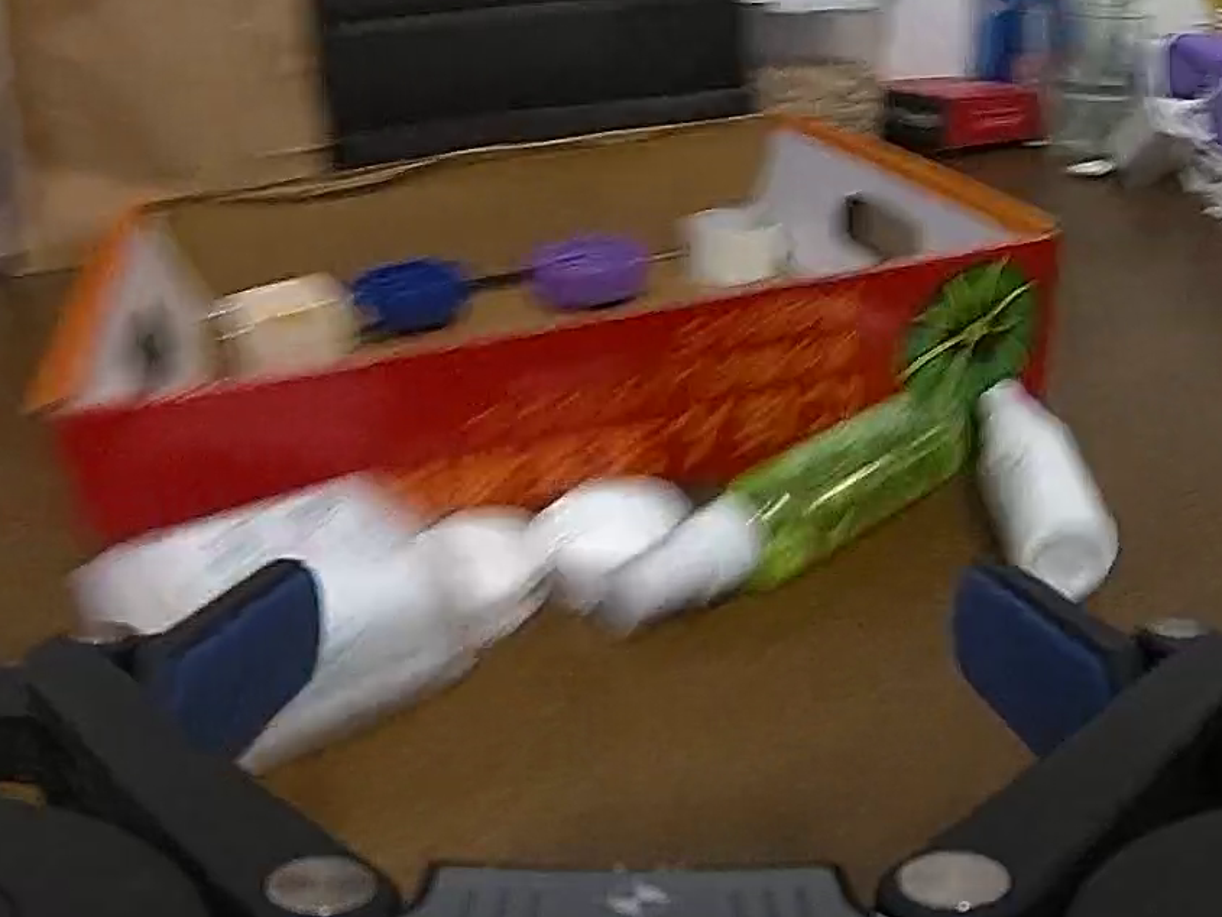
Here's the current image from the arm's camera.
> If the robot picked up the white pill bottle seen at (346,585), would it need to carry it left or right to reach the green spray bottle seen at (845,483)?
Right
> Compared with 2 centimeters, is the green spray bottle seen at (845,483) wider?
Yes
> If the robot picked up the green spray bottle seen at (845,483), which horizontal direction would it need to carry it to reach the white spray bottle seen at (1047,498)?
Right
